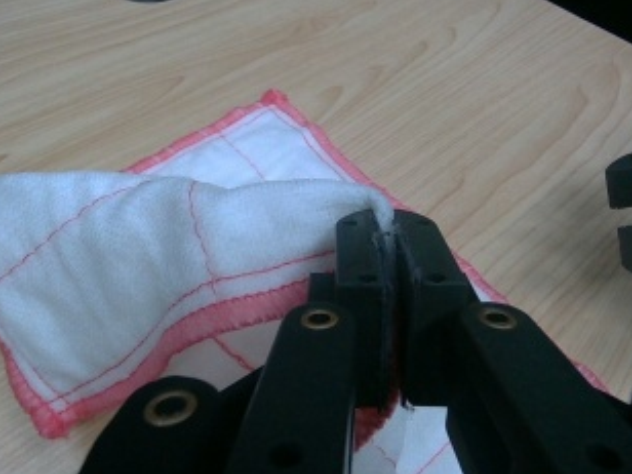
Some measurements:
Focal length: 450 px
The range from the camera to pixel x=93, y=413 is 0.146m.
Looking through the camera, pixel x=56, y=62 is about 0.263m away.
Between the cloth @ x=216, y=234 and pixel x=72, y=15, the one closer to the camera is the cloth @ x=216, y=234.
By my estimate, pixel x=21, y=128 is 0.231m from the camera.
Of pixel x=460, y=417 and pixel x=321, y=152, the one sitting further away is pixel x=321, y=152.
Seen from the camera, pixel x=323, y=132 lies at a depth of 0.243m.
A straight line from pixel x=460, y=417 to the cloth @ x=216, y=234 would be 0.078m long.
